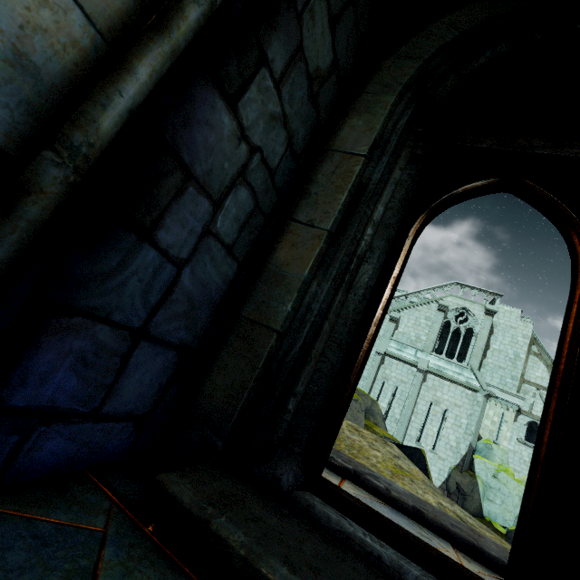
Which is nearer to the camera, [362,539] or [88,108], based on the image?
[88,108]

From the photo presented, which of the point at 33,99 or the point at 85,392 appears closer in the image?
the point at 33,99

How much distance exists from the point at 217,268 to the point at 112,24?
3.37 feet

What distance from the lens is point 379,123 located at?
211 cm

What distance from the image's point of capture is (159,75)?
854 mm

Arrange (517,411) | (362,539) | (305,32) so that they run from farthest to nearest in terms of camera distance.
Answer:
(517,411) → (305,32) → (362,539)

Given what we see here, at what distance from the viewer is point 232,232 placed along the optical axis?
5.25ft

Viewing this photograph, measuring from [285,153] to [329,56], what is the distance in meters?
0.73

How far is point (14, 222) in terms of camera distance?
26.4 inches

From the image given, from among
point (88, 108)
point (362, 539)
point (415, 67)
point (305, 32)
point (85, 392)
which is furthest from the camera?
point (415, 67)

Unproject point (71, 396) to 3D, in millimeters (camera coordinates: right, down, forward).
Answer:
(-826, 402, 1095)

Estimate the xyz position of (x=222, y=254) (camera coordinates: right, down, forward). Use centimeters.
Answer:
(-37, -20, 159)

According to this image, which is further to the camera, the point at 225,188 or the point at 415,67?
the point at 415,67

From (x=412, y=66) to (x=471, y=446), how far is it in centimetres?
2324

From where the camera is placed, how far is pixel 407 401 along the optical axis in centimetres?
2061

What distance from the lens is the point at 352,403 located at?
10.8 metres

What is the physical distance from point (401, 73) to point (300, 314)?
2061 mm

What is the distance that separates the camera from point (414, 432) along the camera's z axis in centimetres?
2025

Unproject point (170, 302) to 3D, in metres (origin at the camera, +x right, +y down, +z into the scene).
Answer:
(-0.57, 0.06, 1.39)

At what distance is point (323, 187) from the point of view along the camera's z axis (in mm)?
2020

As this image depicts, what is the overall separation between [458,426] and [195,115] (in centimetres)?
2415

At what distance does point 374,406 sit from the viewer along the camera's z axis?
14.2 meters

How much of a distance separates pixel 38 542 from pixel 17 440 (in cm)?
32
